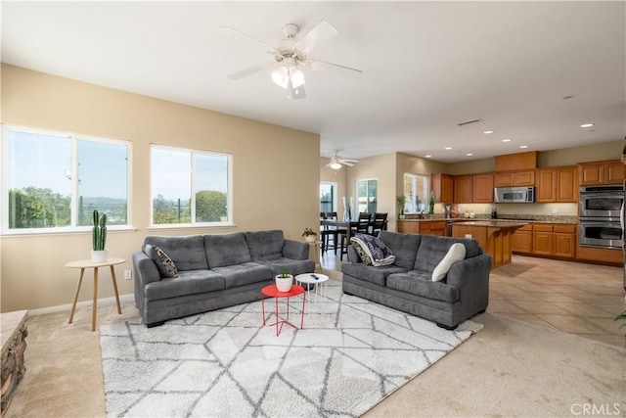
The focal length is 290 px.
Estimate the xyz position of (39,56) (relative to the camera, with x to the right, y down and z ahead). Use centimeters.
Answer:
(-275, -153, 288)

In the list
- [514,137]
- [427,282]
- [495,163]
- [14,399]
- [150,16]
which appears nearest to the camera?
[14,399]

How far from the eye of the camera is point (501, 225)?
5.61 meters

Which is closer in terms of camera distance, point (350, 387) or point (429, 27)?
point (350, 387)

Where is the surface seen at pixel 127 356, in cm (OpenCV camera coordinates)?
(-153, 122, 238)

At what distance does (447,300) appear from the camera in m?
2.86

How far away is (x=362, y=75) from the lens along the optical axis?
3.26 metres

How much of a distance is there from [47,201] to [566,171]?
9.71m

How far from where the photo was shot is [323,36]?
2.01 meters

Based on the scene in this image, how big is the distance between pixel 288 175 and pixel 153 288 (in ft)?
10.2

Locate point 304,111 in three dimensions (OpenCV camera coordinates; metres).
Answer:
(-0.13, -1.52, 4.48)

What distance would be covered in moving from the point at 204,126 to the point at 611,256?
8270mm

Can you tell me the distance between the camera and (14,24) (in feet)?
7.85

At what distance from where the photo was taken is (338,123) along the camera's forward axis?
5152mm

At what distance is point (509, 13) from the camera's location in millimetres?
2174

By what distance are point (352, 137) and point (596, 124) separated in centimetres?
423

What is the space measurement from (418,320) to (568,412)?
1410mm

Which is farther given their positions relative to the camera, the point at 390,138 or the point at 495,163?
the point at 495,163

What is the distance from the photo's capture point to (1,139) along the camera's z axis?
3.09 metres

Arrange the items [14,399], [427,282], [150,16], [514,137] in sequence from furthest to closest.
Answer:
[514,137], [427,282], [150,16], [14,399]

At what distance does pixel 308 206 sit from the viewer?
18.9 ft

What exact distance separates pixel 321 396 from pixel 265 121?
4.30 m

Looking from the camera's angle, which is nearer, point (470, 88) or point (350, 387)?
point (350, 387)
